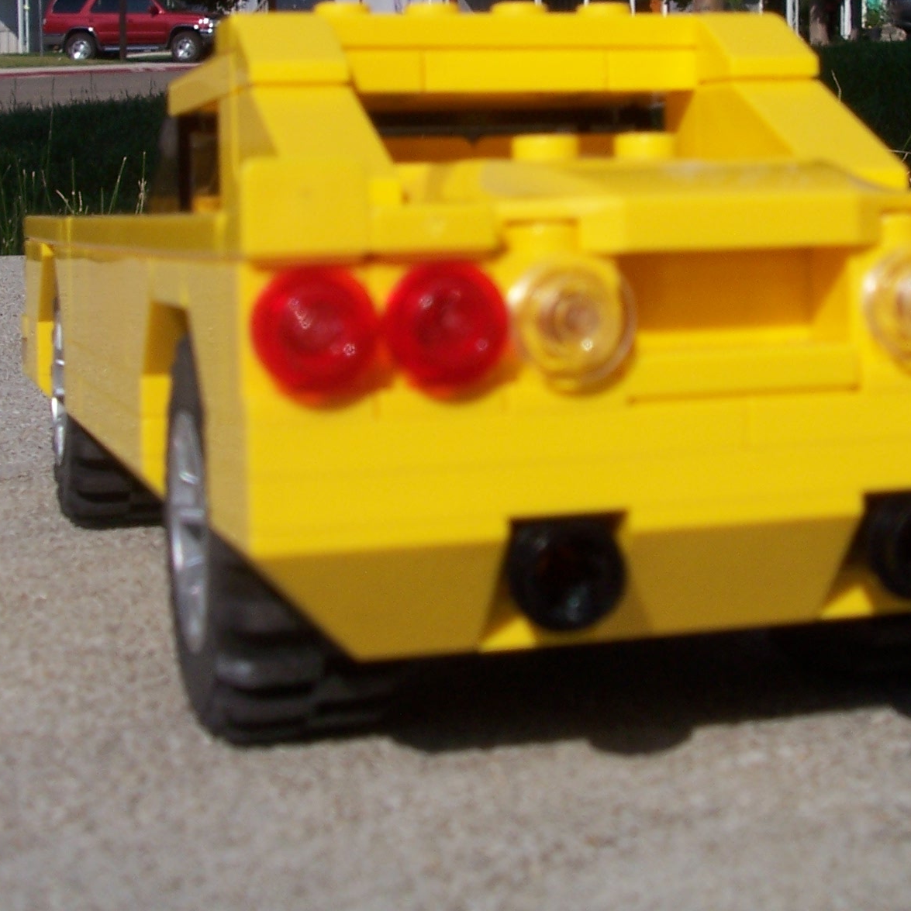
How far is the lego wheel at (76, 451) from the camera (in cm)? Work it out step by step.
Edges: (53, 322), (160, 519)
Real span ≈ 2.6 cm
Span in pixels = √((160 - 53)² + (519 - 322)²) = 224 px
Focal length ≈ 2160 px
Depth = focal length · real span / span in pixels = 2160 · 2.6 / 224 = 25.1 cm
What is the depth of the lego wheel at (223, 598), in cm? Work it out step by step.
Edges: (176, 354), (393, 692)
Real span ≈ 2.9 cm
Span in pixels = √((393 - 176)² + (692 - 354)²) = 402 px
Depth = focal length · real span / span in pixels = 2160 · 2.9 / 402 = 15.6 cm
